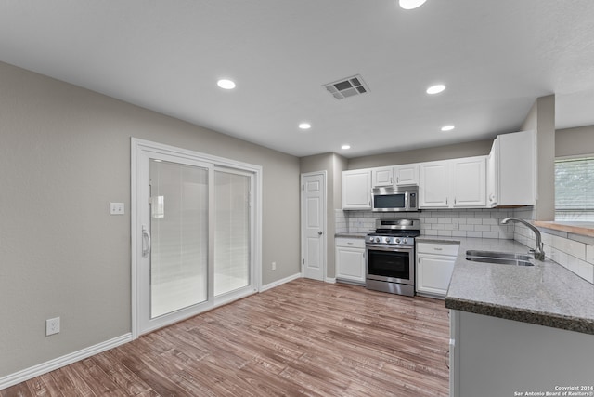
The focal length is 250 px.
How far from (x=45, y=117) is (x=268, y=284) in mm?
3505

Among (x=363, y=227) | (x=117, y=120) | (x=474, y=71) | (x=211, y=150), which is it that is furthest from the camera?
(x=363, y=227)

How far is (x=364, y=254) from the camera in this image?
4.40 metres

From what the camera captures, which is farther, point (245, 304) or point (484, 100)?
point (245, 304)

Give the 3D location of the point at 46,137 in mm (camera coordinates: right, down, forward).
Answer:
(-2102, -515, 2104)

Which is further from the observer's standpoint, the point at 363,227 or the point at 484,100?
the point at 363,227

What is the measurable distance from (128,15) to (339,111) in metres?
2.05

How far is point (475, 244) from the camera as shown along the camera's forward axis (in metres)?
3.11

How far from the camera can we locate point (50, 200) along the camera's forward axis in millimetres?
2111

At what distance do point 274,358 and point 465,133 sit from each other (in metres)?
3.83

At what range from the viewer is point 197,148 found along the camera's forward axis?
3295 millimetres

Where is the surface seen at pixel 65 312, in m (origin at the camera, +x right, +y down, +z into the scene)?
(-2.00, 0.99, 2.16)

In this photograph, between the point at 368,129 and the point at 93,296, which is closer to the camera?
the point at 93,296

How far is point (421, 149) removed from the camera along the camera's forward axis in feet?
14.7

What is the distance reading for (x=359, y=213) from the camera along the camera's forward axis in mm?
5156

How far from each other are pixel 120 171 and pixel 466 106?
3.71 metres

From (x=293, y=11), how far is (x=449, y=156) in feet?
12.5

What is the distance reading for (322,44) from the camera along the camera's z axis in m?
1.72

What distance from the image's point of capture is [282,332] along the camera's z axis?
8.99ft

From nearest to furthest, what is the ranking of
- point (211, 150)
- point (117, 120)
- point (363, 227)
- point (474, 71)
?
point (474, 71), point (117, 120), point (211, 150), point (363, 227)

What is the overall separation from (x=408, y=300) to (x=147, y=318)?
3.45 meters

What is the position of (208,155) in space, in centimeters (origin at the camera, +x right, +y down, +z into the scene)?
(-121, -58, 341)

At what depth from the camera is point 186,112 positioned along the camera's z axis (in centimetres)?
291
